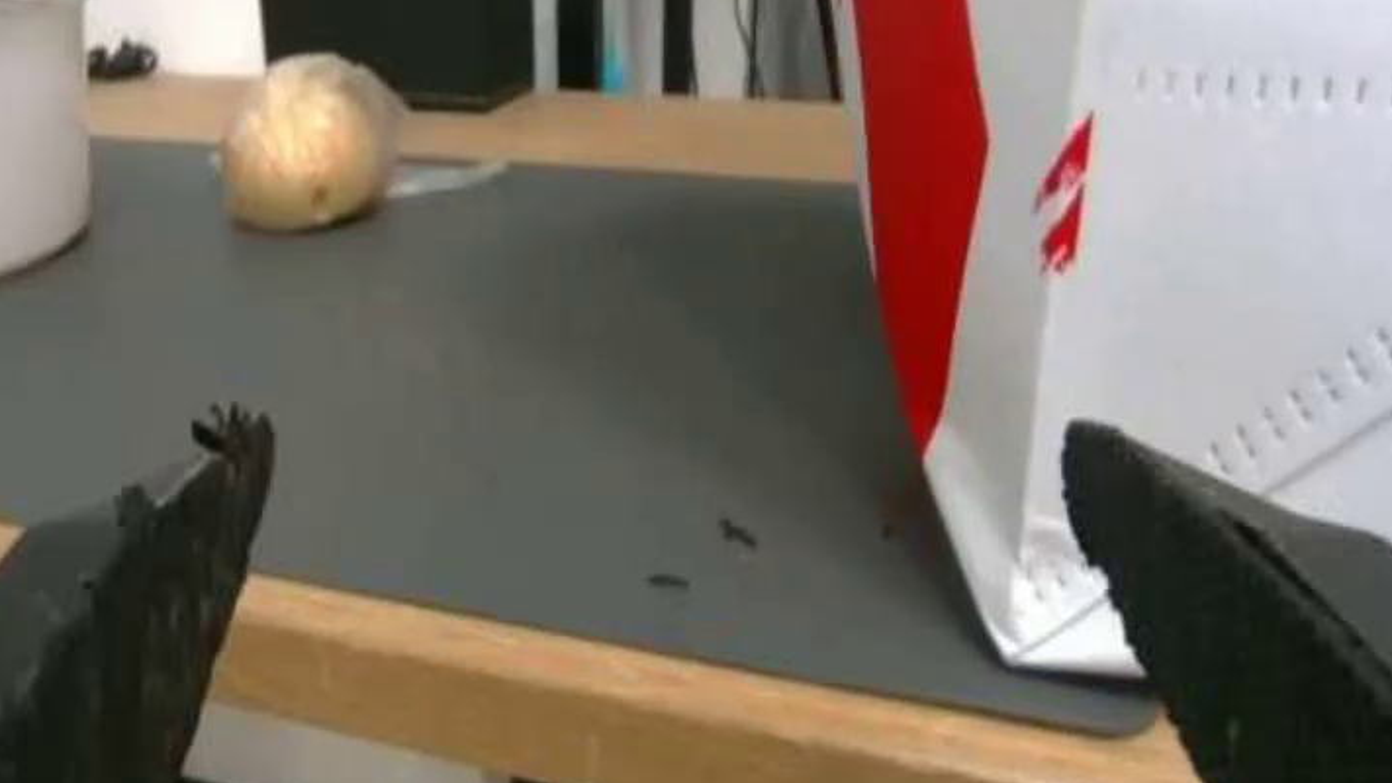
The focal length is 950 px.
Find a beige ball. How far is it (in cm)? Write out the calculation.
Pixel: (306, 138)
Opposite edges: (222, 141), (400, 141)
Apparent span = 400 − 222 = 178 px
True span ≈ 9.2 cm
Distance from the camera = focal length × true span ÷ apparent span = 950 × 9.2 ÷ 178 = 49.1 cm
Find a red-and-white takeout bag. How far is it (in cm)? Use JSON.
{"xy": [1216, 179], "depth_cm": 19.2}
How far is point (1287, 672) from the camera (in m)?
0.085
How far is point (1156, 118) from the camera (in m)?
0.192
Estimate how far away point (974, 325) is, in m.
0.222
